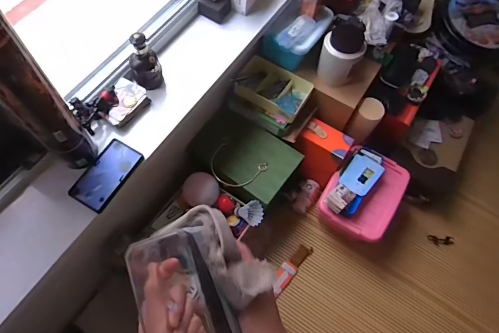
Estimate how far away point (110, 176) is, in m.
0.663
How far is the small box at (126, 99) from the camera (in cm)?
72.2
